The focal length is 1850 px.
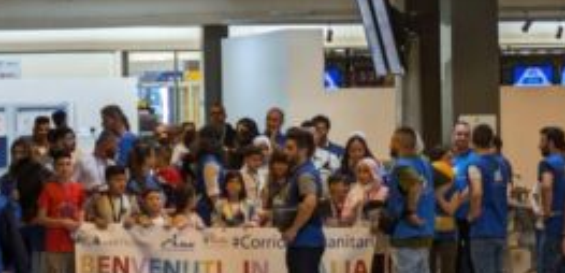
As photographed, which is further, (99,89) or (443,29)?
(99,89)

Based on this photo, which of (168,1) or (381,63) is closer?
(381,63)

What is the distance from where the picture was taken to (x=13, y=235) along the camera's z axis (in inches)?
402

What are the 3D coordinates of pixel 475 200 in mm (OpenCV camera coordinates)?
(1507, 502, 14395)

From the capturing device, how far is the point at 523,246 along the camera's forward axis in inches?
793

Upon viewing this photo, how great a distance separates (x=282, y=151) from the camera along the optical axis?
14164 millimetres

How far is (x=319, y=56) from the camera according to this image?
26.1m

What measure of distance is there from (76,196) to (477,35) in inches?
292

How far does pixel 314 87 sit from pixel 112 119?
9.77m

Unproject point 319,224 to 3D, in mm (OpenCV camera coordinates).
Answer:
(257, 620, 12999)

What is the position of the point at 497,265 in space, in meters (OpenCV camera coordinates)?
(1.67, 1.00, 14.32)

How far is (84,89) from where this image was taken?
100ft

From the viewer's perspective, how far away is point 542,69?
36133 mm

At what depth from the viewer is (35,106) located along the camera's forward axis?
100ft

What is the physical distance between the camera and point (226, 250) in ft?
48.2

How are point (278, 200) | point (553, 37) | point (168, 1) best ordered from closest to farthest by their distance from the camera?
point (278, 200) → point (168, 1) → point (553, 37)

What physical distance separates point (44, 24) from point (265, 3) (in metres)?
3.60

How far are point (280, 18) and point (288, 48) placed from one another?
143 inches

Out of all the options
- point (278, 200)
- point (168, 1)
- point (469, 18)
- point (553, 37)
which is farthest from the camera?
point (553, 37)

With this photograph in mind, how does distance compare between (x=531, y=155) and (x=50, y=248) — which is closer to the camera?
(x=50, y=248)

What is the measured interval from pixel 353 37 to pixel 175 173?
20.5 meters

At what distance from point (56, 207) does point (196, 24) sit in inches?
605

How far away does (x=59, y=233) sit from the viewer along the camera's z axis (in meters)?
14.6
